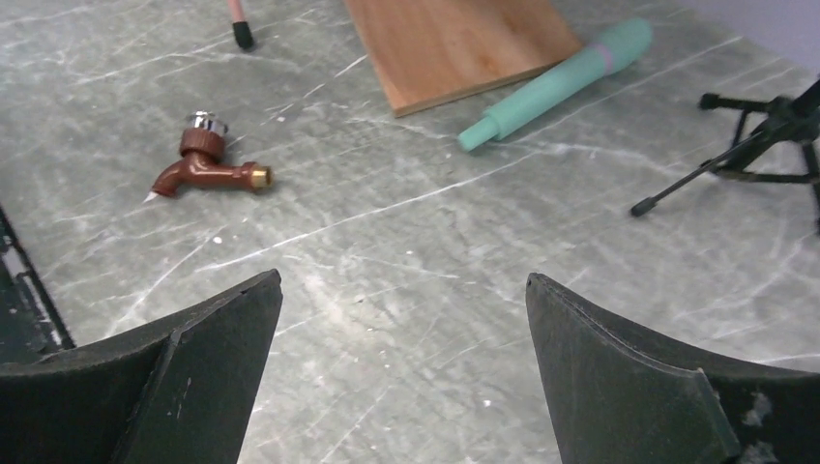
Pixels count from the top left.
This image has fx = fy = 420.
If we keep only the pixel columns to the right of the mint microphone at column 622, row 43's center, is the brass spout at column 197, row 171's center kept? no
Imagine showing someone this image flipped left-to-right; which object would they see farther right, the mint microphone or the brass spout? the brass spout
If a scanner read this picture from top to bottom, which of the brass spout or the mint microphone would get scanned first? the mint microphone
